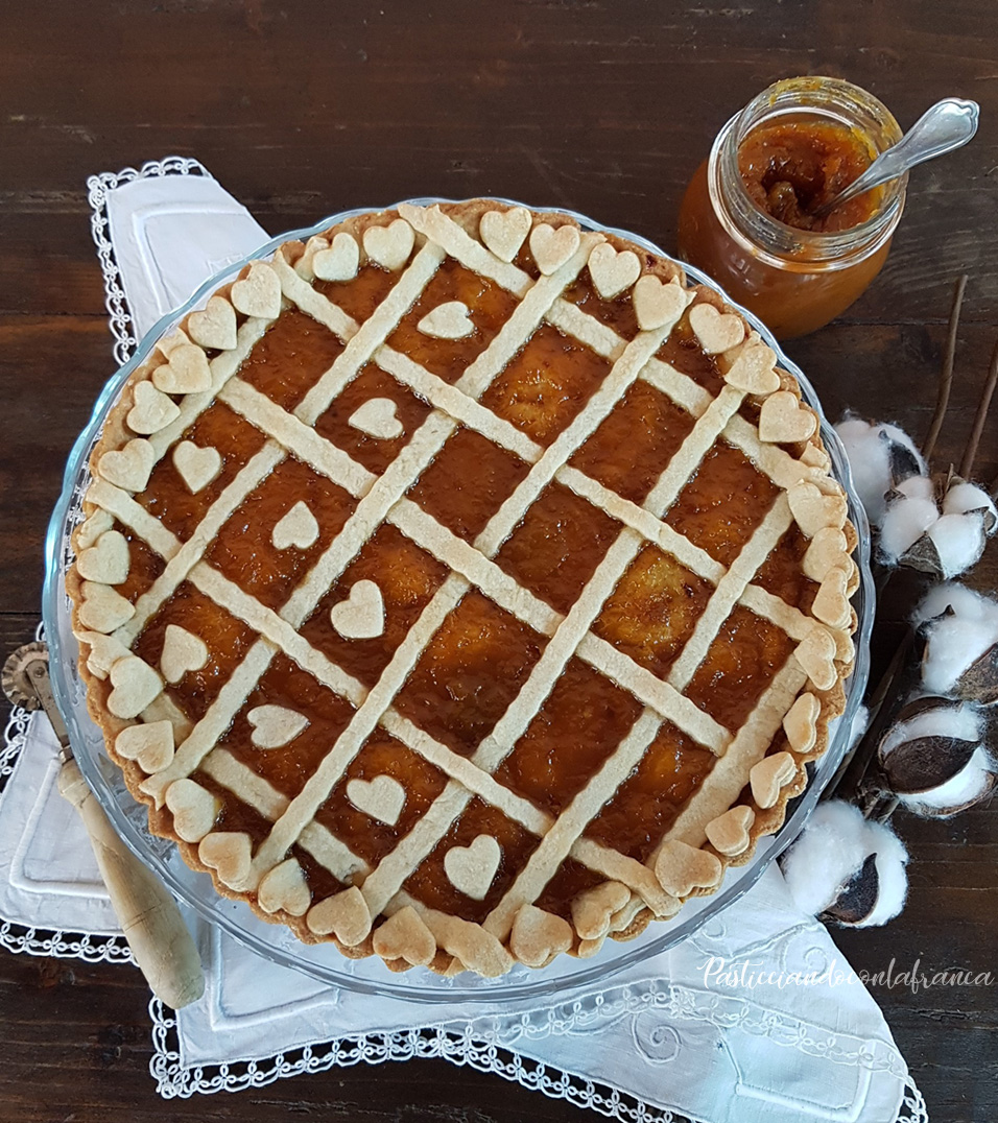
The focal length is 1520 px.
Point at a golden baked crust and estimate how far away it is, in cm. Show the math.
Location: (460, 588)
Edge pixels: (78, 536), (849, 638)
Size in pixels = √((849 − 78)² + (638 − 536)²) = 778 px
Actual size ≈ 26.7 cm
Depth = focal length × actual size / size in pixels = 1520 × 26.7 / 778 = 52.2 cm
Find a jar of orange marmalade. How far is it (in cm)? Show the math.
Location: (784, 201)
Edge pixels: (760, 318), (832, 79)
Size in pixels = √((832 − 760)² + (318 − 79)²) = 250 px
Actual size ≈ 9.4 cm
Depth = focal length × actual size / size in pixels = 1520 × 9.4 / 250 = 57.2 cm
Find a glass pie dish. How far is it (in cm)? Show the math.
Location: (331, 957)
Edge pixels: (55, 660), (786, 844)
Size in pixels = √((786 − 55)² + (844 − 660)²) = 754 px
Actual size ≈ 27.2 cm
Depth = focal length × actual size / size in pixels = 1520 × 27.2 / 754 = 54.8 cm
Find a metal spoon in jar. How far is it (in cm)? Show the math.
Location: (915, 147)
Edge pixels: (813, 216), (978, 104)
Size in pixels = √((978 − 813)² + (216 − 104)²) = 199 px
Actual size ≈ 6.8 cm
Depth = focal length × actual size / size in pixels = 1520 × 6.8 / 199 = 51.9 cm
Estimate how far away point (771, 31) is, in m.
0.633
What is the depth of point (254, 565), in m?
0.523
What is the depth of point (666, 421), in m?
0.542
